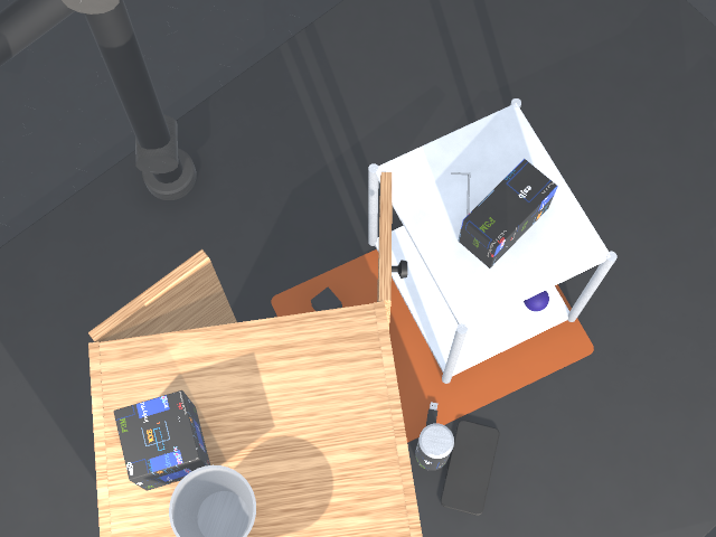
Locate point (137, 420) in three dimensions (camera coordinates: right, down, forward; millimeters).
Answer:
(-228, 156, 1047)

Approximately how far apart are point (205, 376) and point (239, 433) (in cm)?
7.7

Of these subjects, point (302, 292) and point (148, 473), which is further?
point (302, 292)

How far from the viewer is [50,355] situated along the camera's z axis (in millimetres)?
1726

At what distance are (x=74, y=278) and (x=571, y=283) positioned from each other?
86.0 centimetres

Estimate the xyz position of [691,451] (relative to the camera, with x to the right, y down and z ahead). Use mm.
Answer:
(539, 295, 1663)

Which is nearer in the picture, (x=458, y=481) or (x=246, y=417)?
(x=246, y=417)

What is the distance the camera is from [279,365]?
3.793 ft

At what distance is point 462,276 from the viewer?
1.443 meters

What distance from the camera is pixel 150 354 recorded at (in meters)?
1.162

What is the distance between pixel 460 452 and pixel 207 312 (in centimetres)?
53.7

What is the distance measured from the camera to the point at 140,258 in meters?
1.782

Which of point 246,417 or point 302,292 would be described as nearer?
point 246,417

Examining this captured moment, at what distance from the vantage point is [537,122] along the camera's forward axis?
1.862 m

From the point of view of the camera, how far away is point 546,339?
172.6 cm

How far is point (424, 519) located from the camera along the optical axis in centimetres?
163.1

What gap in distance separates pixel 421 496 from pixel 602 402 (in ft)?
1.107
